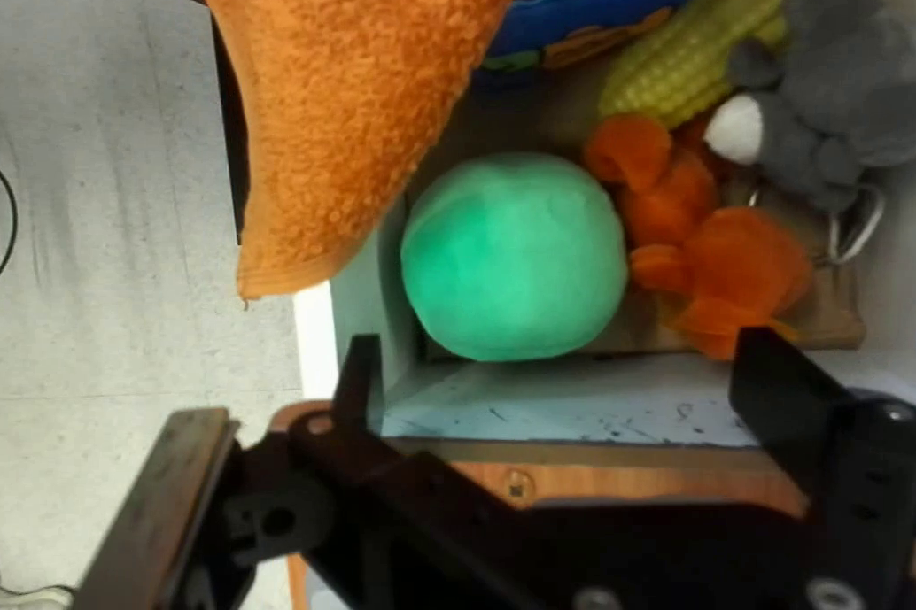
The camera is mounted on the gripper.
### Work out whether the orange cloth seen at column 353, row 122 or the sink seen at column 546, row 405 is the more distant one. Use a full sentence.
Comparing how far the orange cloth seen at column 353, row 122 and the sink seen at column 546, row 405 are from the camera, the farther is the sink.

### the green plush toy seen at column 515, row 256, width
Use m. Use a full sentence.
For the green plush toy seen at column 515, row 256, the width is 0.067 m.

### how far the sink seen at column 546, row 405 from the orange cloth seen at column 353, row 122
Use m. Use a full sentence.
The actual distance between the sink seen at column 546, row 405 and the orange cloth seen at column 353, row 122 is close to 0.095 m.

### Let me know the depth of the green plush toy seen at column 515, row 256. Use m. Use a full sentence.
Along the camera's viewing axis, the green plush toy seen at column 515, row 256 is 0.176 m out.

